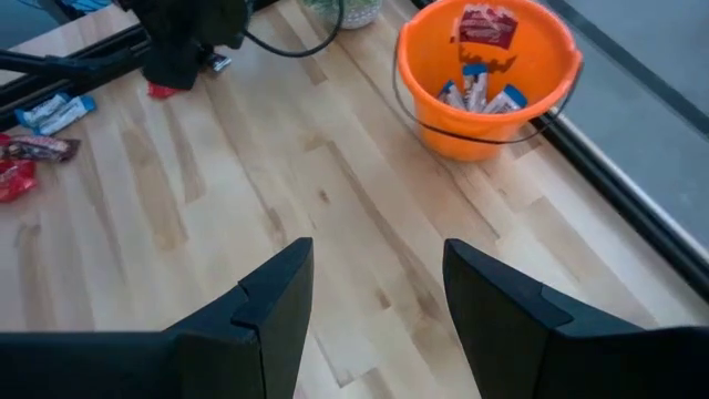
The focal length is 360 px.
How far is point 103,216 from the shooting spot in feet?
1.554

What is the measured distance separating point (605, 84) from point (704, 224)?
24.72 inches

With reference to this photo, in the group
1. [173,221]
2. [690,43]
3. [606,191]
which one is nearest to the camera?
[606,191]

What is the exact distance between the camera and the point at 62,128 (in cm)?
53.8

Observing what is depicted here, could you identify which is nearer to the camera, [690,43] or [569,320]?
[569,320]

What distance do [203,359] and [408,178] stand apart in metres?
0.419

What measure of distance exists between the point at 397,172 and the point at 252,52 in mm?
312

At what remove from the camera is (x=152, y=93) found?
0.549 m

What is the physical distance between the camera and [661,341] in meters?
0.042

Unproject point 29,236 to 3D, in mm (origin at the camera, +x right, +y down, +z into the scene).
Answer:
(-430, 53, 473)

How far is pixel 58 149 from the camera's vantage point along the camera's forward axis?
50.9 cm

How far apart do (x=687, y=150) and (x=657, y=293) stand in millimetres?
1336

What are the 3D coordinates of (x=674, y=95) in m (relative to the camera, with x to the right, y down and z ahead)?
(1.264, -0.396, 1.401)

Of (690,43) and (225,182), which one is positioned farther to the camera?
(690,43)

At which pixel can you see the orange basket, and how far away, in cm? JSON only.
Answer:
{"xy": [486, 78], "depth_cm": 43.2}

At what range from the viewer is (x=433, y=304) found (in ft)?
1.260

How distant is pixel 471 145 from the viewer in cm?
38.2

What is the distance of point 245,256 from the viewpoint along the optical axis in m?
0.429
